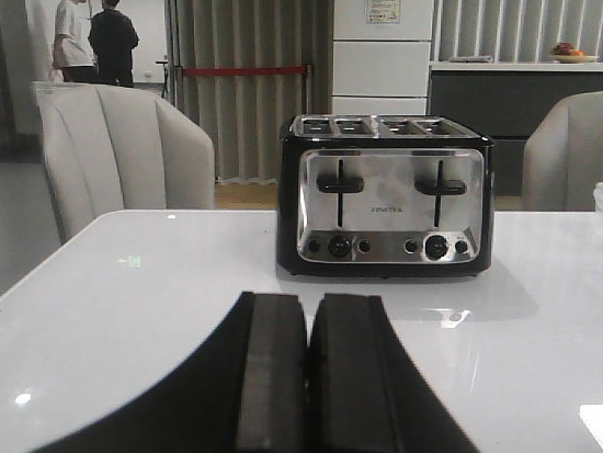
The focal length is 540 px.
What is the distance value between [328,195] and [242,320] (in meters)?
0.524

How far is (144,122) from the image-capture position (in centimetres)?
158.9

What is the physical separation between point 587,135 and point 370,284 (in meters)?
1.286

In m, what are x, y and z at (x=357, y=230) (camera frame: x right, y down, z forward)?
(0.068, 0.005, 0.641)

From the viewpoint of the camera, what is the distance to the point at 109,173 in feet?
5.110

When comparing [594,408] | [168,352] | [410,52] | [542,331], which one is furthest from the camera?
[410,52]

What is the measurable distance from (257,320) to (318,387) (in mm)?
22

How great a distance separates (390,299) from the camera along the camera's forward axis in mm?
611

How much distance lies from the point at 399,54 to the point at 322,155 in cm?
276.1

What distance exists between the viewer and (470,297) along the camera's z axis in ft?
2.024

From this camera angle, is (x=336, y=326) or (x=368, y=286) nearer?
(x=336, y=326)

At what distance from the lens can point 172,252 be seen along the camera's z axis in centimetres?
74.8

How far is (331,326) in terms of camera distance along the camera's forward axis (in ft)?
0.337

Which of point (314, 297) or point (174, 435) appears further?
point (314, 297)

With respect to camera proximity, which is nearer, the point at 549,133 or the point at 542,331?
the point at 542,331

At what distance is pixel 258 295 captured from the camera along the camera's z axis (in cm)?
11.5

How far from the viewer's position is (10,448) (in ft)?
1.283

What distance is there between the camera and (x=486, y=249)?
0.642 m

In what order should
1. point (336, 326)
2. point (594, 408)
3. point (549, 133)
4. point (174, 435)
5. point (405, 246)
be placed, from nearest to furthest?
point (174, 435) → point (336, 326) → point (594, 408) → point (405, 246) → point (549, 133)

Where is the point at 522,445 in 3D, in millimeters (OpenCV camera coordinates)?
(159, 157, 391)

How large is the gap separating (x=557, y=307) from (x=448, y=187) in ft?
0.581

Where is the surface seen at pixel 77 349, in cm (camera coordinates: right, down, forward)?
(-21.0, 11.5, 51.6)

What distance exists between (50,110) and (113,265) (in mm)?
911
